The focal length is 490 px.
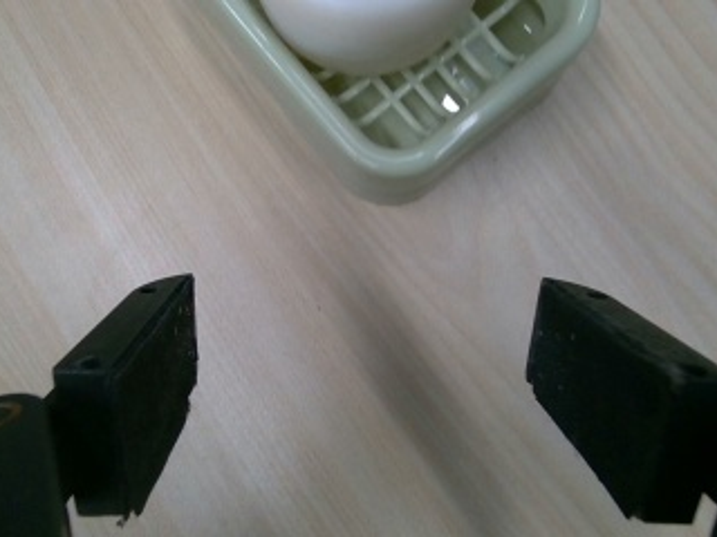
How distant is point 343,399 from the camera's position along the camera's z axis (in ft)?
0.53

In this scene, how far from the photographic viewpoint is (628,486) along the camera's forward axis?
0.07 metres

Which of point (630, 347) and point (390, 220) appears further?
point (390, 220)

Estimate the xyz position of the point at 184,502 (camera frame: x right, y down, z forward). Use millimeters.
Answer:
(-59, 80, 161)

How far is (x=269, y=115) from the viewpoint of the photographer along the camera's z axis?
0.17 metres

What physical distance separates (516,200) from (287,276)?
3.14 inches

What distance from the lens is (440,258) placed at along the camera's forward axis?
16.5 cm

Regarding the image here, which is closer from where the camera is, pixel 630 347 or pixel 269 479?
pixel 630 347

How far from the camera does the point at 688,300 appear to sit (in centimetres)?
16.5

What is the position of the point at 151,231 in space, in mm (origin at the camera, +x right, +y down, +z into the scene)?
(-73, -13, 164)

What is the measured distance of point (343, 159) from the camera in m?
0.14

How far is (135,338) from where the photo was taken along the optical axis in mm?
70

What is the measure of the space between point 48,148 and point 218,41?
0.238 feet

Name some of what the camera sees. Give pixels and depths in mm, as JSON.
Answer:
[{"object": "soap", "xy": [361, 27], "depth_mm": 122}, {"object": "dish", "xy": [424, 144], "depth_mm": 137}]

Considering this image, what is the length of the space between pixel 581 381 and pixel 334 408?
0.09 meters

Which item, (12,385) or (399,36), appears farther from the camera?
(12,385)

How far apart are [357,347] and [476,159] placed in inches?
2.91

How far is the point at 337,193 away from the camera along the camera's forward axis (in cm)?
16.5
